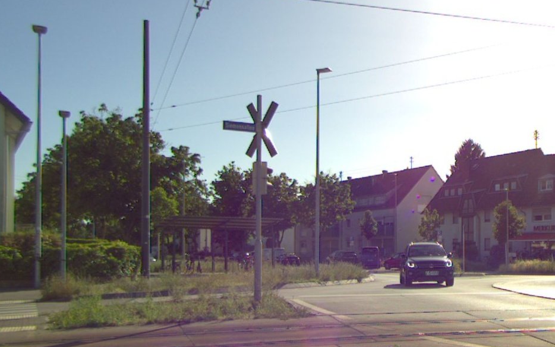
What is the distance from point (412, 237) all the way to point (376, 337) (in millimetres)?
66058

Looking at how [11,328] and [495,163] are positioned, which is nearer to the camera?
[11,328]

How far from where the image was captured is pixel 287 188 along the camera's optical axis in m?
78.0

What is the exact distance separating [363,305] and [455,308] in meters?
2.05

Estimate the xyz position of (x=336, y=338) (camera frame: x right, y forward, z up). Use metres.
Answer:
(0.89, 8.74, -2.41)

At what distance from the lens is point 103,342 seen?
29.2ft

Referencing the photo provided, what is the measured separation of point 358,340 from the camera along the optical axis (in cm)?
852

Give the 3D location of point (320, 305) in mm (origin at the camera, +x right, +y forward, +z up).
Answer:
(954, 12913, -2827)

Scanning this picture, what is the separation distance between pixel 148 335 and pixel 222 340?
129 cm

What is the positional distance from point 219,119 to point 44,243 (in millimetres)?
12148

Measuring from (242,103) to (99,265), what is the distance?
1235cm

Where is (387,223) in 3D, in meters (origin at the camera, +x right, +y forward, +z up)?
(13.65, 71.53, -5.89)

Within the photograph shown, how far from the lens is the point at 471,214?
192 feet

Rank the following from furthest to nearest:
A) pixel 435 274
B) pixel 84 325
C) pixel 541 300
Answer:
pixel 435 274 → pixel 541 300 → pixel 84 325

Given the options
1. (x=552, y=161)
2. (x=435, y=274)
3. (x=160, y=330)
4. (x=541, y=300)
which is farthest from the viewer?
(x=552, y=161)

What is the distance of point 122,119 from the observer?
48204mm

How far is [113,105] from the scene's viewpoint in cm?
4901

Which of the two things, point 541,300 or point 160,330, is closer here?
point 160,330

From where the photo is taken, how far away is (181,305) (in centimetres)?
1337

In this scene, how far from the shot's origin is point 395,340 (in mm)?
8458

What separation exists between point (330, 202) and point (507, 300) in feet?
183

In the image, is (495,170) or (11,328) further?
(495,170)

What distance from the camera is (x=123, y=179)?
161 ft
